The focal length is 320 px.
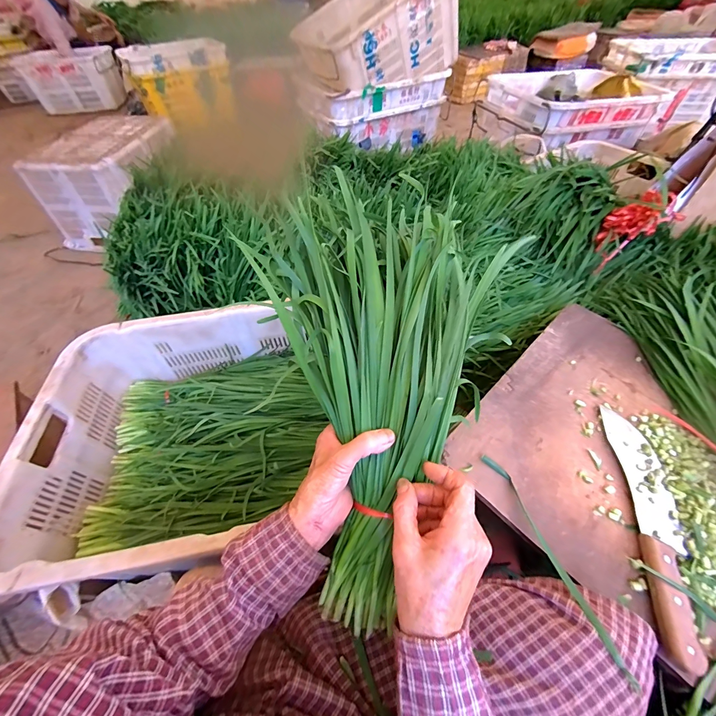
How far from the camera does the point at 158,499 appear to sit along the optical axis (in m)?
0.556

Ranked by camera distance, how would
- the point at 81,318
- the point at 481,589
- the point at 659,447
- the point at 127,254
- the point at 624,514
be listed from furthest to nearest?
1. the point at 81,318
2. the point at 127,254
3. the point at 659,447
4. the point at 624,514
5. the point at 481,589

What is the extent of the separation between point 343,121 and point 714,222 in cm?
134.5

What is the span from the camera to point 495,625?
1.048 ft

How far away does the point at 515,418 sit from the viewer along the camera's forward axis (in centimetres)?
48.5

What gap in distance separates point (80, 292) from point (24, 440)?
99.6cm

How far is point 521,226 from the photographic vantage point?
73.8 centimetres

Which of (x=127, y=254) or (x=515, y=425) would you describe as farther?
(x=127, y=254)

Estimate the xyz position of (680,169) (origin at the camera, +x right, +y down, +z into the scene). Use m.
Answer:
(0.643, -0.376, 0.631)

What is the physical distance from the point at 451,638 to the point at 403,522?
8.0cm

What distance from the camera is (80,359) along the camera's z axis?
651 mm

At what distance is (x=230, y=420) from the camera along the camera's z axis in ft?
2.093

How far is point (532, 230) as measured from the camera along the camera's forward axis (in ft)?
2.368

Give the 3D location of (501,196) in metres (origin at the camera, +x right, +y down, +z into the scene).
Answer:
(0.353, -0.397, 0.780)

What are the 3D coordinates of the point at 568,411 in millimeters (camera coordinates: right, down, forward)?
(327, 82, 490)

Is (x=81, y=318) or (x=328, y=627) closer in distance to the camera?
(x=328, y=627)

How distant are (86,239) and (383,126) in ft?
4.778

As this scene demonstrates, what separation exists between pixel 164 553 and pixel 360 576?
27.0 centimetres

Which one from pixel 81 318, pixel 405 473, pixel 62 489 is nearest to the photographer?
pixel 405 473

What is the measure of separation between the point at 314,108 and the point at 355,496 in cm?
165.4

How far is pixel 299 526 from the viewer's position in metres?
0.291

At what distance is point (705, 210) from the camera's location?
60.3cm

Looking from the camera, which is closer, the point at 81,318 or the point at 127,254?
the point at 127,254
